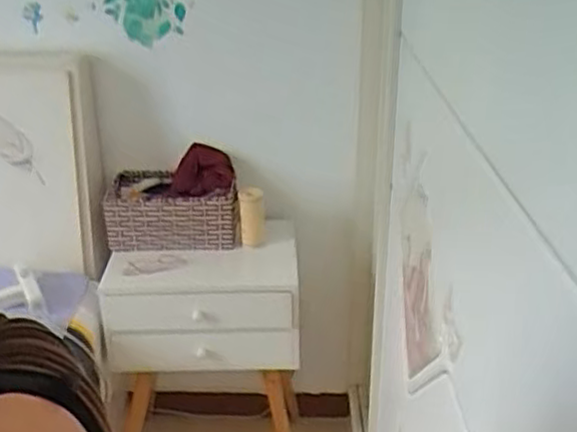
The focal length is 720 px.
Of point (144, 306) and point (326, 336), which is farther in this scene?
point (326, 336)

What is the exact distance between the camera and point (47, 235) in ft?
4.74

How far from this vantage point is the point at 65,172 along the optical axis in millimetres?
1421

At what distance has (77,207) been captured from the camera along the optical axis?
1449 millimetres

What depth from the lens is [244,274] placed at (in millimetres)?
1429

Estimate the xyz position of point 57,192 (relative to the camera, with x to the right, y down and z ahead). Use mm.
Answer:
(-470, -48, 1436)

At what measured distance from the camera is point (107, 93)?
4.731 ft

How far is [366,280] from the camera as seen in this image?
157.6 centimetres

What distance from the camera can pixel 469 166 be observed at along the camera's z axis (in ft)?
2.32

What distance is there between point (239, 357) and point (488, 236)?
73.8 centimetres

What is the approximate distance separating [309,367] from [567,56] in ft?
4.26

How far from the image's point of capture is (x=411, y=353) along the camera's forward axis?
3.085 feet

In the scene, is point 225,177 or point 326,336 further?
point 326,336

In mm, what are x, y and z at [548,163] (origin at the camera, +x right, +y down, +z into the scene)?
(378, -77, 1061)

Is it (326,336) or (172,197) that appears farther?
(326,336)

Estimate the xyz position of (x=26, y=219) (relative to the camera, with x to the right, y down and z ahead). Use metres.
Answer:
(-0.535, 0.007, 1.437)

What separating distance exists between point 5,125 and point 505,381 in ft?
3.37

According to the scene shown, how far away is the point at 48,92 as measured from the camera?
1.38 m

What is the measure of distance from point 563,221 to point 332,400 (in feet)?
3.04

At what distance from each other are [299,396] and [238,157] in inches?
28.23

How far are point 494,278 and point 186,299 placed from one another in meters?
0.66
